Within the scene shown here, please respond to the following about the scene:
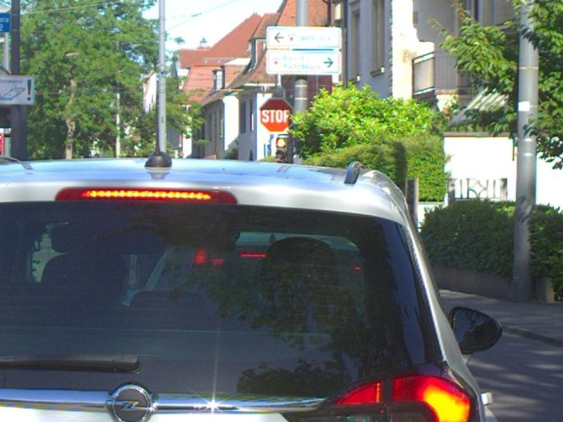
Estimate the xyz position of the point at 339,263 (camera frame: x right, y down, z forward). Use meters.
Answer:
(0.14, 0.13, 5.87)

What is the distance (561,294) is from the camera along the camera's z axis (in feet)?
114

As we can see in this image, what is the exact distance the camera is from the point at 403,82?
69091 millimetres

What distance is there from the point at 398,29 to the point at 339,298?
65029mm

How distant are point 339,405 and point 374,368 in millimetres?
126

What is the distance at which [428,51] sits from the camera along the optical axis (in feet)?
221

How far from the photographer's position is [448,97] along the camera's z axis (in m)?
65.5

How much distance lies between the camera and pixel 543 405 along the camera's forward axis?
18.8 metres

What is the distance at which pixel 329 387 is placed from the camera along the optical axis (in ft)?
19.1

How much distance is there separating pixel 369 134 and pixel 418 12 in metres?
10.1

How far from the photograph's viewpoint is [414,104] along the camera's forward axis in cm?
5983

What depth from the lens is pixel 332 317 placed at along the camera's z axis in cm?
591

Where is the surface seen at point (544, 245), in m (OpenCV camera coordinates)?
(3.71, 0.50, 34.82)

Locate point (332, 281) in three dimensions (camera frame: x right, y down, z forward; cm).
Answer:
(12, 17, 591)

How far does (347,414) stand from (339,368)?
0.11m

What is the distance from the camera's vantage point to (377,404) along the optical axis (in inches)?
227
